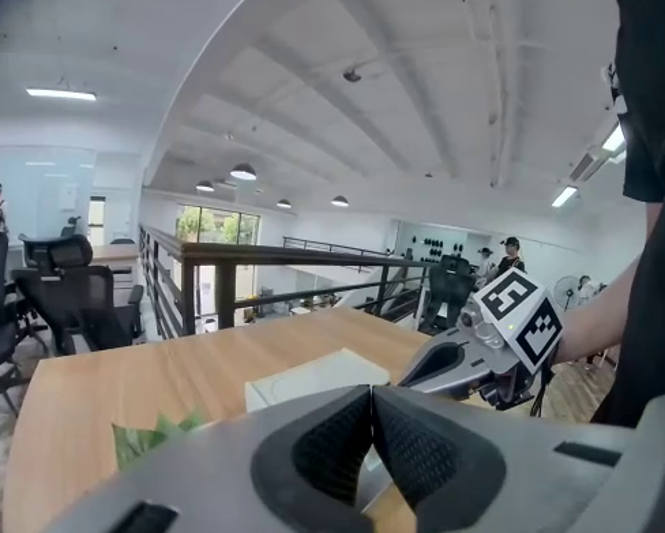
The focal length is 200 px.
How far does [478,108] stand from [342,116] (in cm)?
242.8

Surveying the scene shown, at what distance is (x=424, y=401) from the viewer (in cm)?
7.5

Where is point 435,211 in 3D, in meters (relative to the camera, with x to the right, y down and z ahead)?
(2.746, -1.548, 5.095)

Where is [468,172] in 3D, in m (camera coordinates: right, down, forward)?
(3.198, -2.404, 4.159)

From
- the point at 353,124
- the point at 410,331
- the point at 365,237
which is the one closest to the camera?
the point at 410,331

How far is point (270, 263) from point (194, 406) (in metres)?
0.67

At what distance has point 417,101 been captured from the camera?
261.0 cm

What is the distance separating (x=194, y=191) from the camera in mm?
5537

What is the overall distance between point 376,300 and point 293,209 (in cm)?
617.0

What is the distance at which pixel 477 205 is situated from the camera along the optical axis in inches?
174.32

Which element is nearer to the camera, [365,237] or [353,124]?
[353,124]

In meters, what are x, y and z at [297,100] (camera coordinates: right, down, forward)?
(-0.725, -2.993, 3.265)

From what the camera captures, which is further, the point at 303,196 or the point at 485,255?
the point at 303,196

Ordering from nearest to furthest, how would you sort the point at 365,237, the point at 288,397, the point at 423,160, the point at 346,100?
the point at 288,397, the point at 346,100, the point at 423,160, the point at 365,237

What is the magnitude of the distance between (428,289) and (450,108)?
2.92 metres

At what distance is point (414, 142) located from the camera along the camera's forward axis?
3873mm

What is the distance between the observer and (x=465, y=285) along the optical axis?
6.227 feet

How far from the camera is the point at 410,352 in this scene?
64.1 centimetres

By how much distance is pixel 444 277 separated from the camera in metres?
2.06

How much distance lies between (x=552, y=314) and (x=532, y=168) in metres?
5.03

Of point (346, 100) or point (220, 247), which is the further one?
point (346, 100)

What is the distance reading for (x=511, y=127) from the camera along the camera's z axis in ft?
6.89

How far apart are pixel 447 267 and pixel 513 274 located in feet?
7.05
